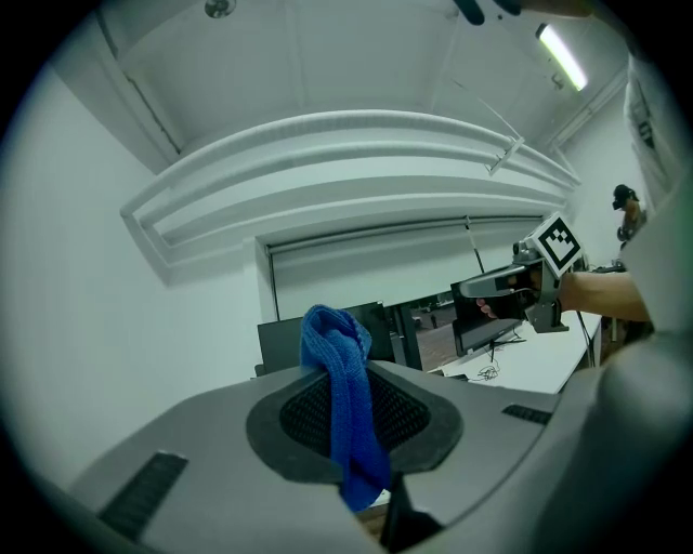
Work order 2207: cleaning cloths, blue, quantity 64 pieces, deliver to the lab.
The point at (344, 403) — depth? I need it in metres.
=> It's 0.085 metres away.
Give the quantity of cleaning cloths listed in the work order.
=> 64 pieces
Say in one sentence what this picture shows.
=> A fisheye view from a gripper holding a bunched blue cloth in a white-walled room with monitors and a desk in the background.
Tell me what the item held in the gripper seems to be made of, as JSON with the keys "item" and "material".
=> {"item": "blue cloth", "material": "soft textured fabric, like terry or microfibre"}
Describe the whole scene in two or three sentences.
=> In the foreground, a grey gripper with dark textured pads pinches a blue cloth. Behind it are dark monitors, a white desk with cables on it, and a window with a pale blind. On the right, an arm extends with a device bearing a black-and-white square marker, and another person with dark headwear is further back.
